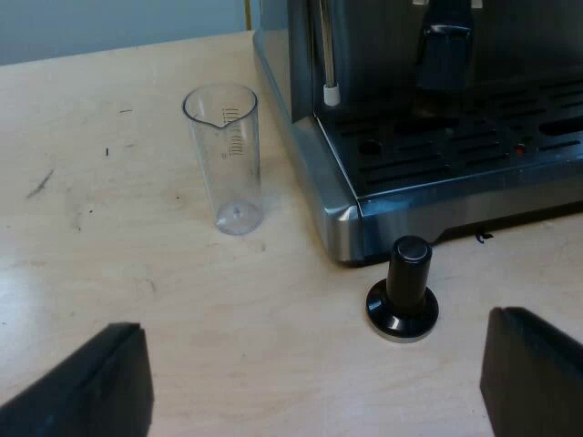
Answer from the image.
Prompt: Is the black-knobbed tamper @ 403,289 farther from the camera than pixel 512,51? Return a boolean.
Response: false

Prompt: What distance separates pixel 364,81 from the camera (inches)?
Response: 17.5 inches

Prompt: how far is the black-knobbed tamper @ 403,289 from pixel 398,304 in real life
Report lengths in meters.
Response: 0.016 meters

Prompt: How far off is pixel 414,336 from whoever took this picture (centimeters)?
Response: 37.2 centimeters

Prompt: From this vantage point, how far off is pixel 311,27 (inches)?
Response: 16.0 inches

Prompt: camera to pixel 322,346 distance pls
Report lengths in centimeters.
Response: 37.3 centimeters

